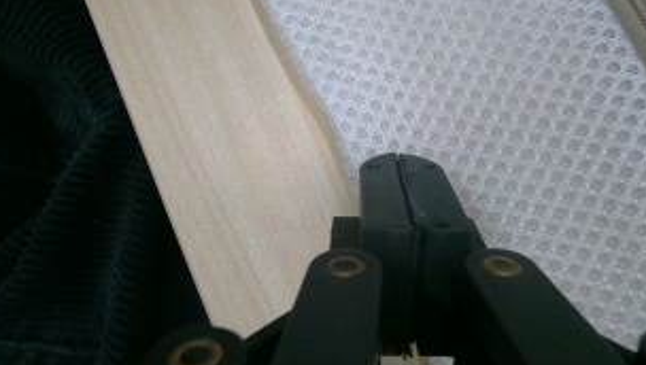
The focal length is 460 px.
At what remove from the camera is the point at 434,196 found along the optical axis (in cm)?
7.6

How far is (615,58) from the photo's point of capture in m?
0.101

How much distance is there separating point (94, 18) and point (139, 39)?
16mm

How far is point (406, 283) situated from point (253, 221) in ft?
0.198

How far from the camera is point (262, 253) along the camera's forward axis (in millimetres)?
119

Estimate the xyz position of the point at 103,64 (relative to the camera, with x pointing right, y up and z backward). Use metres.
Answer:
(-0.068, 0.037, -0.146)

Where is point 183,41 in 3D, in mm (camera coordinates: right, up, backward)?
(-38, 39, -129)

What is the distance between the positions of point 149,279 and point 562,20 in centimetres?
13.6

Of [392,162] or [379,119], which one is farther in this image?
[379,119]

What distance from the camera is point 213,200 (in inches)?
4.83

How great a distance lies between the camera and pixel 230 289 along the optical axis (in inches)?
4.71

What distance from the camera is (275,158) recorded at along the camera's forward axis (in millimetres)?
120

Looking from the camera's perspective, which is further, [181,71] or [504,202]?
[181,71]

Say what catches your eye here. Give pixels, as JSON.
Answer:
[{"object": "white mesh bag", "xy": [545, 71]}]

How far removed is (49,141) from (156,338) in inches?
3.13

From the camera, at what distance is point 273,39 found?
0.402ft

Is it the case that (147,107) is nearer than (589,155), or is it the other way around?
(589,155)

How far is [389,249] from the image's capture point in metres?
0.067
